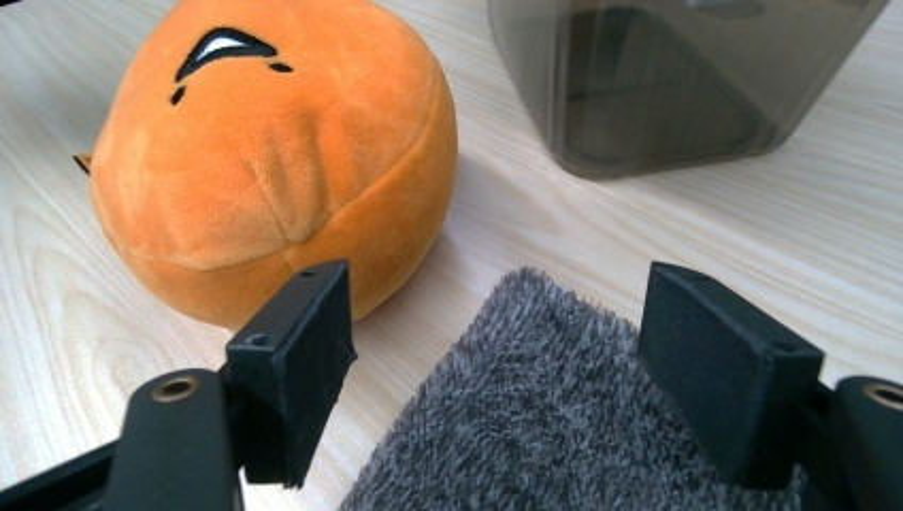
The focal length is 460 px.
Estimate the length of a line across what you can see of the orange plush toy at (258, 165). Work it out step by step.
Real size ≈ 10.5 cm
Edges: (92, 165), (454, 165)
Size in pixels = 454 − 92 = 362 px
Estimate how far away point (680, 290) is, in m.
0.087
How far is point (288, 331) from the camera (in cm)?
7.0
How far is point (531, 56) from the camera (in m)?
0.232
